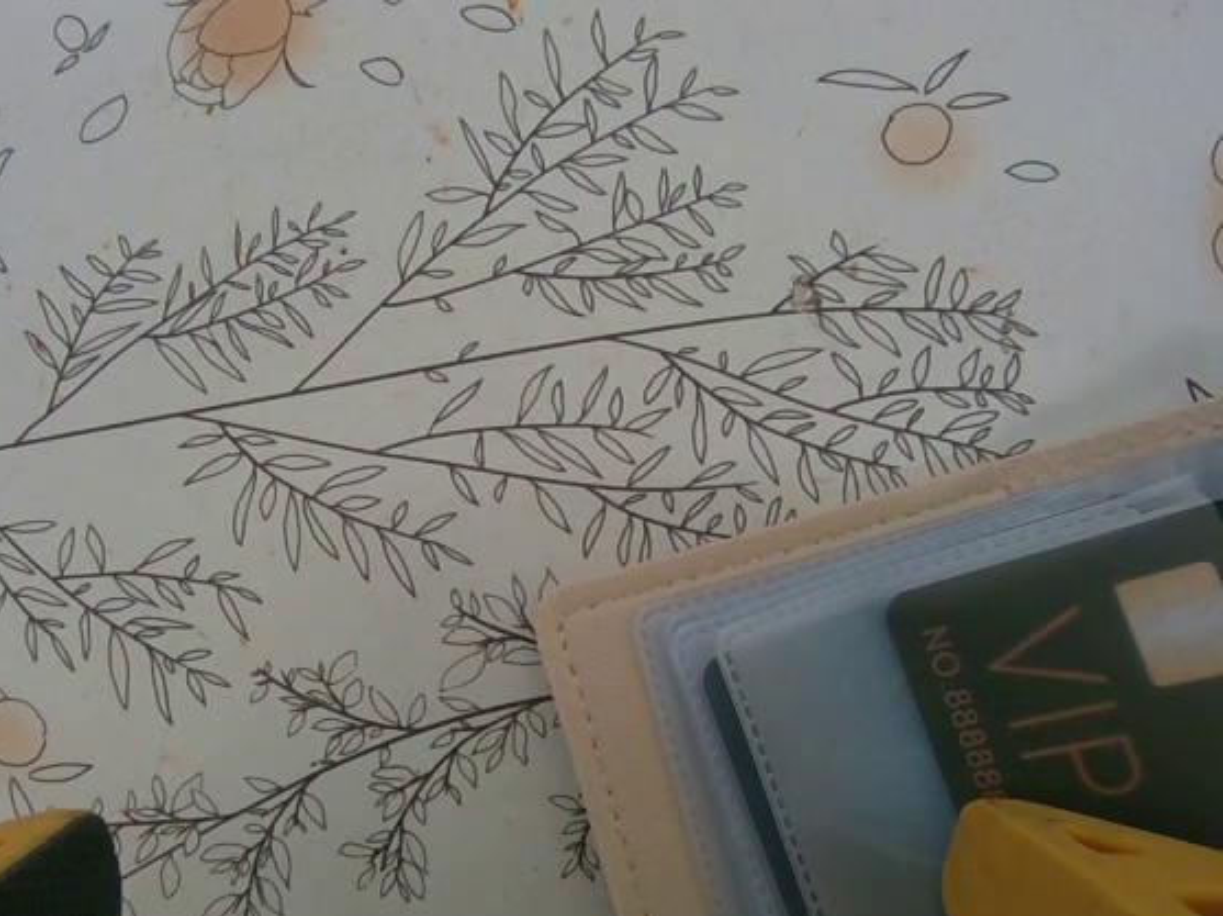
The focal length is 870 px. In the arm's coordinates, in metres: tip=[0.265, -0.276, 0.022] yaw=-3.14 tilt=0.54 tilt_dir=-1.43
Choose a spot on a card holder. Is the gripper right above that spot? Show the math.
Card holder: at (591, 747)
Where the gripper would land: (538, 816)
Error right in the picture ≈ 0.007 m
Error up in the picture ≈ 0.009 m
Picture right, in the arm's axes = (cos(yaw), sin(yaw)) = (cos(-3.14), sin(-3.14)) = (-1.000, -0.002)
Picture up, in the arm's axes = (-sin(yaw), cos(yaw)) = (0.002, -1.000)
Move = error right × picture right + error up × picture up = 0.007 × (-1.000, -0.002) + 0.009 × (0.002, -1.000) = (-0.007, -0.009) m
New position = tip + move = (0.265, -0.276) + (-0.007, -0.009) = (0.258, -0.285) m
Length of the move = √((-0.007)² + (-0.009)²) = 0.011 m
Lined up (within 0.02 m)? 0.011 < 0.02, so yes
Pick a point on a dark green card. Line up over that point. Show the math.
Dark green card: at (1070, 660)
Where the gripper would land: (538, 816)
Error right in the picture ≈ 0.061 m
Error up in the picture ≈ 0.019 m
Picture right, in the arm's axes = (cos(yaw), sin(yaw)) = (cos(-3.14), sin(-3.14)) = (-1.000, -0.002)
Picture up, in the arm's axes = (-sin(yaw), cos(yaw)) = (0.002, -1.000)
Move = error right × picture right + error up × picture up = 0.061 × (-1.000, -0.002) + 0.019 × (0.002, -1.000) = (-0.061, -0.019) m
New position = tip + move = (0.265, -0.276) + (-0.061, -0.019) = (0.204, -0.295) m
Length of the move = √((-0.061)² + (-0.019)²) = 0.064 m
Lined up before the move (within 0.02 m)? 0.064 ≥ 0.02, so no
